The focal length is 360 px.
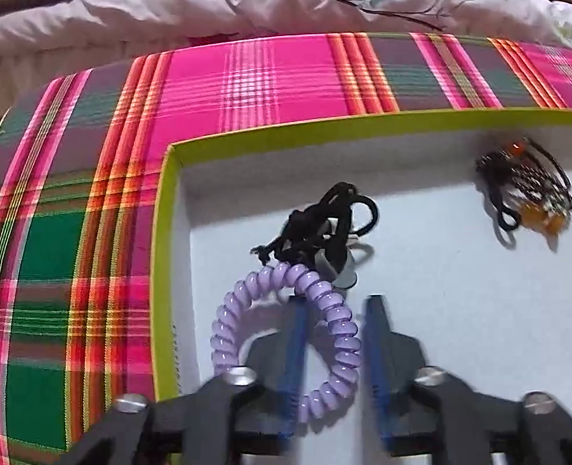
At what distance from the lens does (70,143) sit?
0.190m

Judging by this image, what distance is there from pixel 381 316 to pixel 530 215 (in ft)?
0.336

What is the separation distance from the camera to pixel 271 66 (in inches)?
8.56

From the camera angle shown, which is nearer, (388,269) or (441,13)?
(388,269)

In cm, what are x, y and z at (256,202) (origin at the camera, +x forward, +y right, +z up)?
(15.9, -1.3, 1.3)

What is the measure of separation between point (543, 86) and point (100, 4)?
1.806ft

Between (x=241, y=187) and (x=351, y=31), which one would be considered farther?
(x=351, y=31)

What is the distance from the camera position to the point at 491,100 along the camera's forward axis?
200mm

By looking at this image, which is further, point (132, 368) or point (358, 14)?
point (358, 14)

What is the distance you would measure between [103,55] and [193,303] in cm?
48.9

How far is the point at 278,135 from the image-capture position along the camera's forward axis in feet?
0.472

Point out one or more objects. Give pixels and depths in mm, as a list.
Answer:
- tray (165,271): 120 mm

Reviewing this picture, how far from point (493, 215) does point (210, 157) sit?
5.15 inches

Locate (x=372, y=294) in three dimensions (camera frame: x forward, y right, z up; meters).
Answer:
(0.136, 0.033, -0.024)

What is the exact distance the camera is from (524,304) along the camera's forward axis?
128mm

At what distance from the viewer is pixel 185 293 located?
5.25 inches

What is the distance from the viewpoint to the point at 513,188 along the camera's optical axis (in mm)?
149

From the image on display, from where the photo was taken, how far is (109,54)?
0.453 metres
